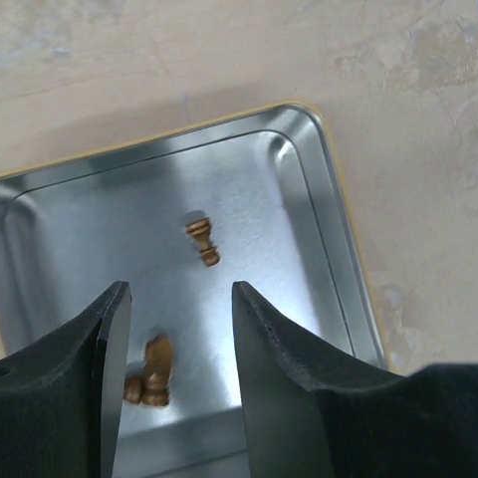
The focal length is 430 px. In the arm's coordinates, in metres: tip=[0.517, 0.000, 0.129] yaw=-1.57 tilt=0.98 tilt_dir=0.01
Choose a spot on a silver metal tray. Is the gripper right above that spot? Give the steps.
Silver metal tray: pixel (76, 224)
Going straight down, the gripper lands at: (182, 285)
Offset right in the picture ≈ -0.063 m
Offset up in the picture ≈ 0.036 m
Picture right, in the arm's axes = (cos(yaw), sin(yaw)) = (cos(-1.57), sin(-1.57)) = (0.001, -1.000)
Picture up, in the arm's axes = (-sin(yaw), cos(yaw)) = (1.000, 0.001)
Move = offset right · picture right + offset up · picture up = -0.063 · (0.001, -1.000) + 0.036 · (1.000, 0.001) = (0.036, 0.063) m
Goal = tip + move = (0.517, 0.000) + (0.036, 0.063) = (0.553, 0.063) m
Length of the move = √(0.036² + 0.063²) = 0.073 m
Lined up (within 0.02 m)? 0.073 ≥ 0.02, so no
